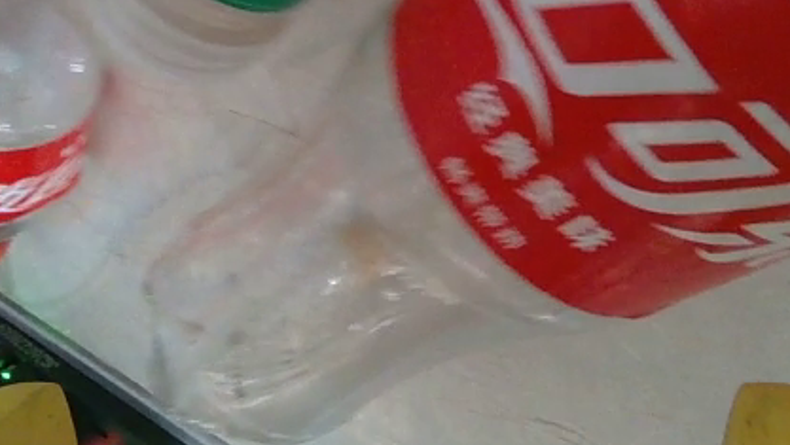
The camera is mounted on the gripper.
Is the bottle at (705, 46) left or right of the gripper, and by how much? In cm, please. A rough figure will do. Digits only. Count right as positive.
3
Up or down from the gripper's aim in the wrist cam: how far to the bottle at (705, 46)? In cm, please. A rough figure will do. Digits only. Count down as positive.
-5
